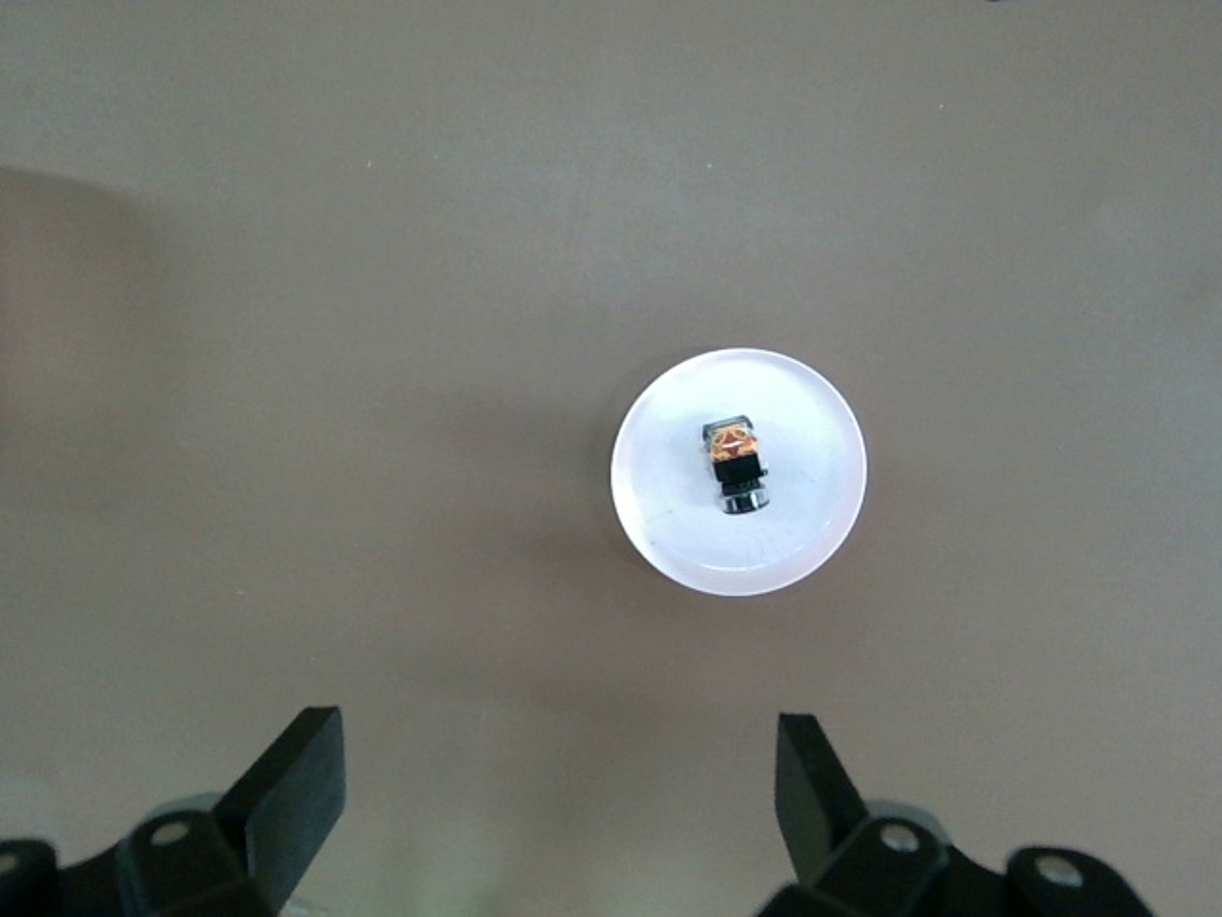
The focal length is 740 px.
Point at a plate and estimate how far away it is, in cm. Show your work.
Position in the image: (715, 553)
Edge pixels: (611, 471), (865, 471)
Span in pixels = 865 - 611 = 254 px
Real span ≈ 18.7 cm
Distance = focal length × real span / span in pixels = 740 × 18.7 / 254 = 54.5 cm
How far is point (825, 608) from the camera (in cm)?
57.9
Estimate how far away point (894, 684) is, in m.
0.59
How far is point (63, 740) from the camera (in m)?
0.63
